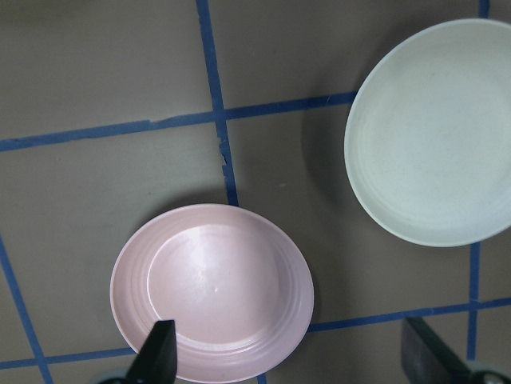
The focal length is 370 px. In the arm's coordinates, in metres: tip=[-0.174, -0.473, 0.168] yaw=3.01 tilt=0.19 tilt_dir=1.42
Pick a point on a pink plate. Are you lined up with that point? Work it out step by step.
Pink plate: at (210, 267)
Where the gripper would land: (271, 193)
Offset right in the picture ~ -0.061 m
Offset up in the picture ~ -0.076 m
Picture right, in the arm's axes = (cos(yaw), sin(yaw)) = (cos(3.01), sin(3.01)) = (-0.991, 0.131)
Picture up, in the arm's axes = (-sin(yaw), cos(yaw)) = (-0.131, -0.991)
Move = offset right * picture right + offset up * picture up = -0.061 * (-0.991, 0.131) + (-0.076) * (-0.131, -0.991) = (0.070, 0.067) m
Target = tip + move = (-0.174, -0.473) + (0.070, 0.067) = (-0.104, -0.406) m
Length of the move = sqrt(0.070**2 + 0.067**2) = 0.097 m
Lined up (within 0.02 m)? 0.097 >= 0.02, so no
